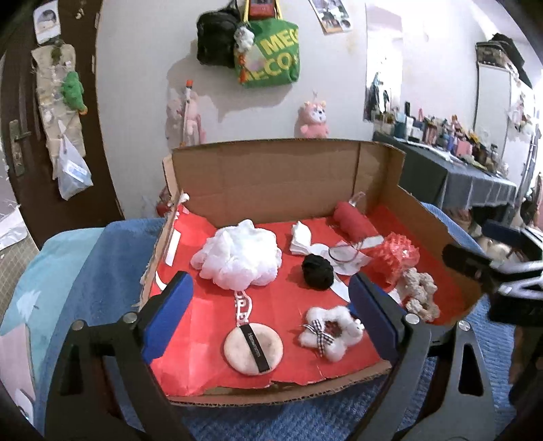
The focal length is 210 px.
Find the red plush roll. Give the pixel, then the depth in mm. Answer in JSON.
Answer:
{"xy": [351, 223], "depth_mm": 306}

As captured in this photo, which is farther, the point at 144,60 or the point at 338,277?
the point at 144,60

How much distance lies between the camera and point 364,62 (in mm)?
918

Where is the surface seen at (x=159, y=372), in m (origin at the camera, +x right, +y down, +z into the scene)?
(-0.089, 0.126, 0.116)

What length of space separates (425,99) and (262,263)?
5.486ft

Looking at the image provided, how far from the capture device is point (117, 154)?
1102mm

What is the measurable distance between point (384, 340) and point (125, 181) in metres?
1.598

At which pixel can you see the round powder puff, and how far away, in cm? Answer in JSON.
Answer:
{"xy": [253, 349], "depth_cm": 16.0}

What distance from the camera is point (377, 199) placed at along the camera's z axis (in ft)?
1.153

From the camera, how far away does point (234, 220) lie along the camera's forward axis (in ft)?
1.080

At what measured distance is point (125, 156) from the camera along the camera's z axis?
3.677ft

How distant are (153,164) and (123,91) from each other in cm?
54.6

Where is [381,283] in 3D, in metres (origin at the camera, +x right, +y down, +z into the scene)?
(0.143, 0.085, 0.231)

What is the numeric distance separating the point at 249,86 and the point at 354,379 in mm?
1131

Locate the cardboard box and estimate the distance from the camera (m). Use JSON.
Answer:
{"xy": [421, 217], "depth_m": 0.252}

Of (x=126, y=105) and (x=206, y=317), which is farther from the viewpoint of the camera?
(x=126, y=105)

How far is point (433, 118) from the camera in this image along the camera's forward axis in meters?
1.019

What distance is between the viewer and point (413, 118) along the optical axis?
3.334ft

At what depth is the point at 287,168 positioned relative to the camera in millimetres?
297
